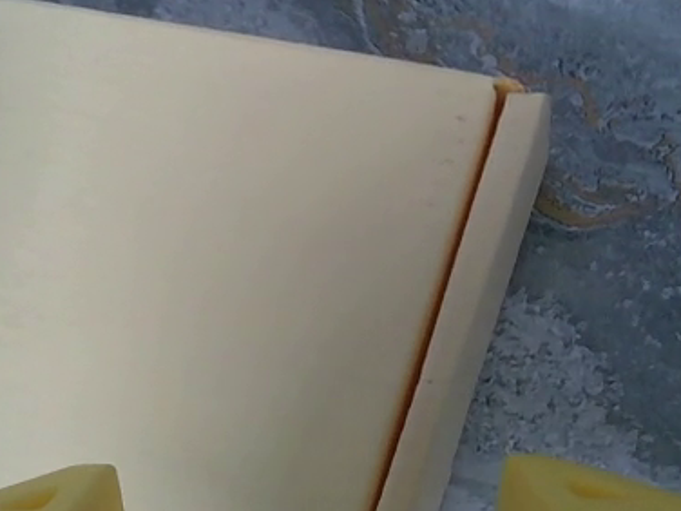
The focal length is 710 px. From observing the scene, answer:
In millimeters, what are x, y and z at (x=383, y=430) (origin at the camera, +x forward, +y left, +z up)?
(109, -6, -27)

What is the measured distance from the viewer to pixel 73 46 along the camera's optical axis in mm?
139

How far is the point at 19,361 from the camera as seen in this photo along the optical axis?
0.133 metres

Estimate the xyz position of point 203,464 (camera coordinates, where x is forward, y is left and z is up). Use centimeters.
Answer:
(11.8, 2.3, -3.5)

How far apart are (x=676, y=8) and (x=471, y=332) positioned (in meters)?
0.083

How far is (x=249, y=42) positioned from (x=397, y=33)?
0.160ft

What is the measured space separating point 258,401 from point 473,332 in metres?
0.037

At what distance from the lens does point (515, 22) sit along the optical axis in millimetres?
154

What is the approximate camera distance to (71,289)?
0.131 metres

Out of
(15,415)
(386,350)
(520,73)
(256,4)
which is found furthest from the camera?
(256,4)

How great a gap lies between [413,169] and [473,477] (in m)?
0.068

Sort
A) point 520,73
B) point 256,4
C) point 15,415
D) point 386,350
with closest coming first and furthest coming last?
point 386,350 → point 15,415 → point 520,73 → point 256,4

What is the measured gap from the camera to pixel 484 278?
110 millimetres

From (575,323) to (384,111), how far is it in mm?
60

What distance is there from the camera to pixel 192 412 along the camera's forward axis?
0.119 metres

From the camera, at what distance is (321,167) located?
0.118 metres

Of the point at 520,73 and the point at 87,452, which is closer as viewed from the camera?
the point at 87,452

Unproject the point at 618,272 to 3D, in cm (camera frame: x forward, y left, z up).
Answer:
(14.1, -5.4, -0.3)

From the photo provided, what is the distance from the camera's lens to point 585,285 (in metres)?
0.142

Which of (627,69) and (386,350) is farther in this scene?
(627,69)

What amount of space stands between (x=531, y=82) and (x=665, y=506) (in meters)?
0.097

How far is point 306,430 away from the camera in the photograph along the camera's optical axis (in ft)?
0.370

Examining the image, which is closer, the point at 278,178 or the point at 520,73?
the point at 278,178
